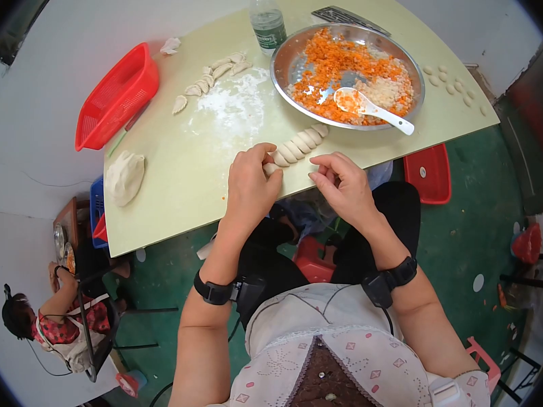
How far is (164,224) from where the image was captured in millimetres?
354

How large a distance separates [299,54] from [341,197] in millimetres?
305

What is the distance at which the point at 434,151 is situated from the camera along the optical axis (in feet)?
2.901

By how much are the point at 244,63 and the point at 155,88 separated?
242 millimetres

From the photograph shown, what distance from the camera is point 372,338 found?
206mm

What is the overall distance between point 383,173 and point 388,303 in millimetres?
732

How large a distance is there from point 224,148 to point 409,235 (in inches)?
18.83

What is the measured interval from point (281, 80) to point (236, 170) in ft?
0.609

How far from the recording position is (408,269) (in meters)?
0.256

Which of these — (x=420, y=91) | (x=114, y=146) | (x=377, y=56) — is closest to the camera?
(x=420, y=91)

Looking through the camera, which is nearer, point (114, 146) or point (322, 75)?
point (322, 75)

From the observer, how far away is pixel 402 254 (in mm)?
261

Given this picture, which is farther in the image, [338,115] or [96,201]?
[96,201]

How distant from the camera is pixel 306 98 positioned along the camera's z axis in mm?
316

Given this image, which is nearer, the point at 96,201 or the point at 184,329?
the point at 184,329

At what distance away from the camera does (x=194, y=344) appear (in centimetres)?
22.8

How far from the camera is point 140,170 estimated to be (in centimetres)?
36.8

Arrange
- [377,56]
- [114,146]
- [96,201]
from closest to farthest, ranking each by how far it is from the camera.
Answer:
[377,56] < [114,146] < [96,201]

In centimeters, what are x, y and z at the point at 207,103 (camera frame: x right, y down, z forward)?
(-12.8, -20.1, 37.2)

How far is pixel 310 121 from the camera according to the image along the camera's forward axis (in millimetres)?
322

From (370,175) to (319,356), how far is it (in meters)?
0.754

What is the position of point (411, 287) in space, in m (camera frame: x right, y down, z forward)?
(0.221, 0.131, 0.256)

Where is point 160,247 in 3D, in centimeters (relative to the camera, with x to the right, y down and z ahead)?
(-68.6, 27.1, 114.8)
